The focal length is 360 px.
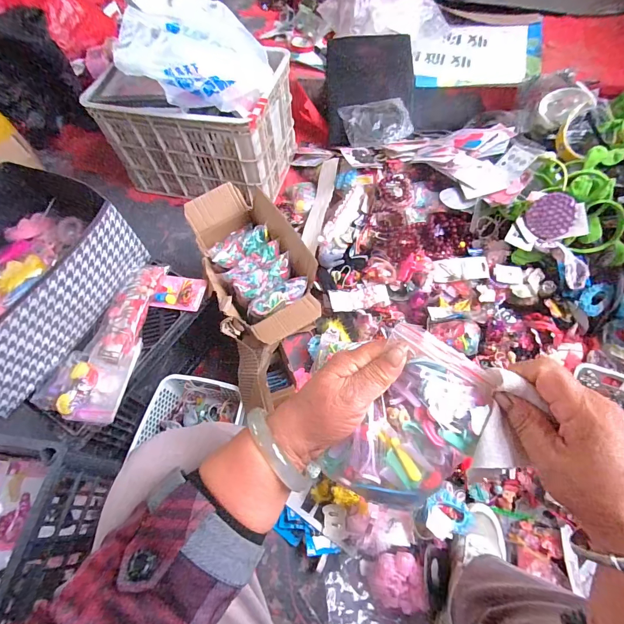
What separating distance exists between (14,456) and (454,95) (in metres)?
1.50

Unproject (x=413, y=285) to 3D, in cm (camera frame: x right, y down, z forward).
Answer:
(25.5, -6.6, 90.0)

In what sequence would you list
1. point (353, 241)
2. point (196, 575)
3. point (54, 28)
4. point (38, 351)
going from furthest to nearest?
point (54, 28) → point (353, 241) → point (38, 351) → point (196, 575)

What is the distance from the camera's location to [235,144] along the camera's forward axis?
0.94m

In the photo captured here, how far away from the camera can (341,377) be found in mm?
270

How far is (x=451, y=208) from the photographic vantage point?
3.106ft

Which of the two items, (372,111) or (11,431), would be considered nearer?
(11,431)

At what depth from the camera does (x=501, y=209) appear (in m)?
0.91

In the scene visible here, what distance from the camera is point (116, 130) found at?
100.7 cm

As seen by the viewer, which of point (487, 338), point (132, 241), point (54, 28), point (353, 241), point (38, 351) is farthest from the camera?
point (54, 28)

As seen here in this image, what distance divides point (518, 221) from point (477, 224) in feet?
0.36

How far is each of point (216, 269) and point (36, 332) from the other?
0.37 metres

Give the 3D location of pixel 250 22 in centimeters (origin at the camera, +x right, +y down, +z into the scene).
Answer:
(-23.9, -112.8, 139.7)

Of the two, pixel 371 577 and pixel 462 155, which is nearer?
pixel 371 577

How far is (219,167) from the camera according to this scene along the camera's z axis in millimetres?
1028

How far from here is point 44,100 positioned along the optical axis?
1223 mm

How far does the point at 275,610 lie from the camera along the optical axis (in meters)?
0.65

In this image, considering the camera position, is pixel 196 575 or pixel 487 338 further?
pixel 487 338

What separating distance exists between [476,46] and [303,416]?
151.9cm

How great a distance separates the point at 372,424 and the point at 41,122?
1484mm

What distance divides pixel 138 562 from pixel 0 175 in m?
0.85

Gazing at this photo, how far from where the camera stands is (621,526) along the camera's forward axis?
0.21 metres

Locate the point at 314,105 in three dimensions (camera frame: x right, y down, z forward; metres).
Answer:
(0.010, -0.703, 1.218)
